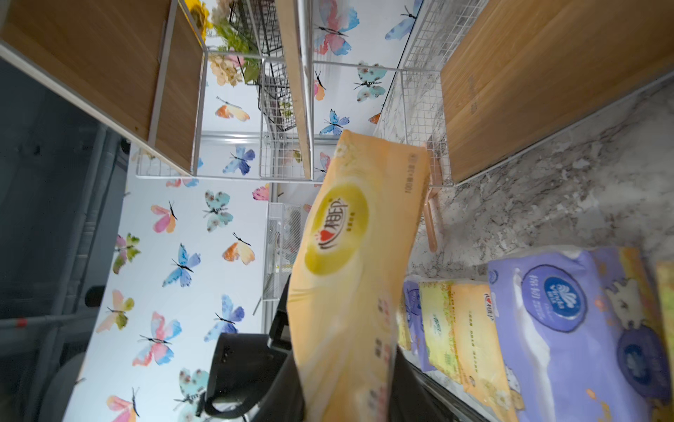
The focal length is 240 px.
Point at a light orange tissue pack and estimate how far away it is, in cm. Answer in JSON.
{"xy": [345, 291], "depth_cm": 7.2}
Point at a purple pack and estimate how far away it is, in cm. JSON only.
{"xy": [576, 311], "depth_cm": 16.0}
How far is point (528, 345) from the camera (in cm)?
19.7
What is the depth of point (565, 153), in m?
0.22
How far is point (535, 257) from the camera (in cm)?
19.2
